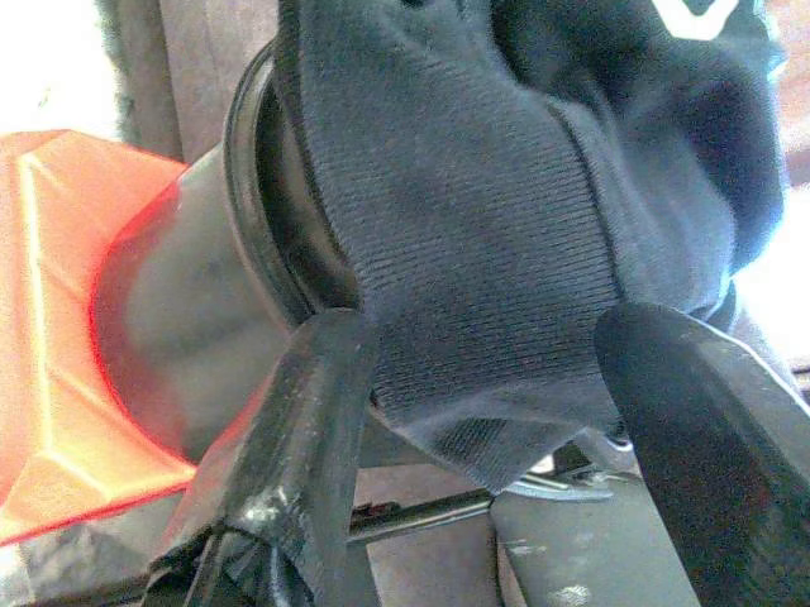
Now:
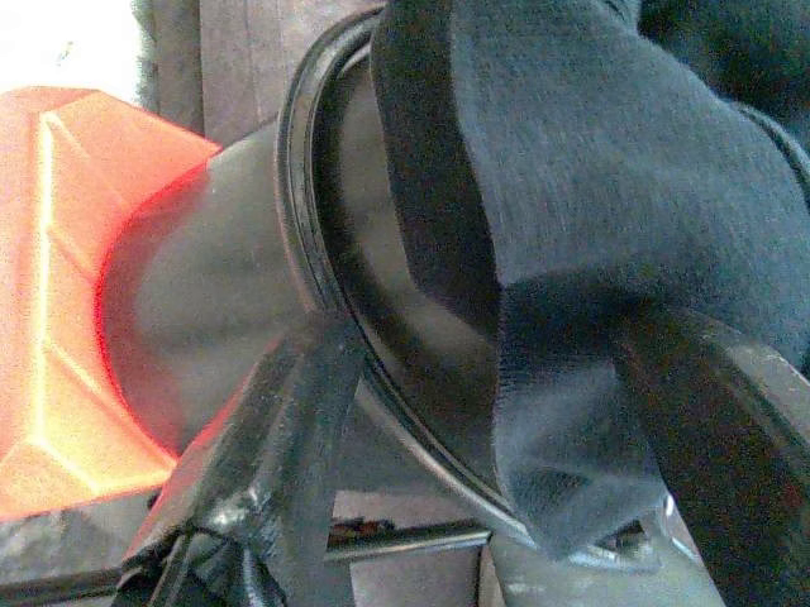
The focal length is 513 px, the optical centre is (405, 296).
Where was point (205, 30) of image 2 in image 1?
[173, 60]
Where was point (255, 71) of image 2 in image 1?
[223, 92]
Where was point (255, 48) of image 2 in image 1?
[221, 71]
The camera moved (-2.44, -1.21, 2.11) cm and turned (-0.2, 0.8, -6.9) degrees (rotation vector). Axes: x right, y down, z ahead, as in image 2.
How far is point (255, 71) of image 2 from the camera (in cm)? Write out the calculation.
Match in image 1: (223, 92)
Lens distortion: small
Corrected for the turn = (223, 92) rotated by (0.2, -0.8, 6.9) degrees = (241, 68)
Disparity in x = 241 - 255 = -14 px
Pixels from centre = 241 - 405 = -164 px
Depth = (focal length · move right - pixels from centre · move ahead) / disparity = (513 · (-2.44) - (-164) · 2.11) / (-14) = (-1251.72 - (-346.04)) / (-14) = -905.68 / (-14) = 64.7 cm
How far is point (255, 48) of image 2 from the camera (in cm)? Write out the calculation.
Match in image 1: (221, 71)
Lens distortion: small
Corrected for the turn = (221, 71) rotated by (0.2, -0.8, 6.9) degrees = (241, 47)
Disparity in x = 241 - 255 = -14 px
Pixels from centre = 241 - 405 = -164 px
Depth = (focal length · move right - pixels from centre · move ahead) / disparity = (513 · (-2.44) - (-164) · 2.11) / (-14) = (-1251.72 - (-346.04)) / (-14) = -905.68 / (-14) = 64.7 cm
